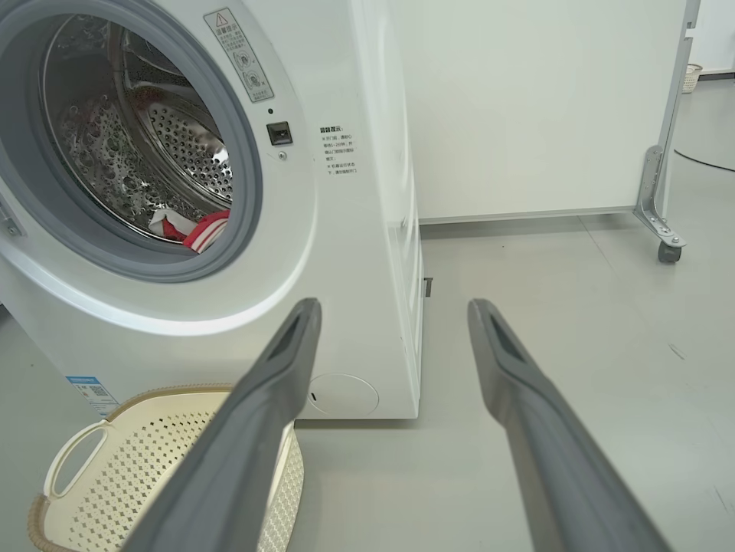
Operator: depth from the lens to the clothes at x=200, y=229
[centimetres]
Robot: 53.8 cm.
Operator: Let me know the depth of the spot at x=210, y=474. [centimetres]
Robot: 6.1 cm.
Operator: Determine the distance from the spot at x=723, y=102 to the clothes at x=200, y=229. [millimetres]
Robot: 2717 mm.
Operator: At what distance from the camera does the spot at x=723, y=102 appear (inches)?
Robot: 76.8 in.
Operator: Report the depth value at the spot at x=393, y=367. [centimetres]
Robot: 52.4 cm.
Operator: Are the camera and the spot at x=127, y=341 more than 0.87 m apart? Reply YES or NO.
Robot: NO.
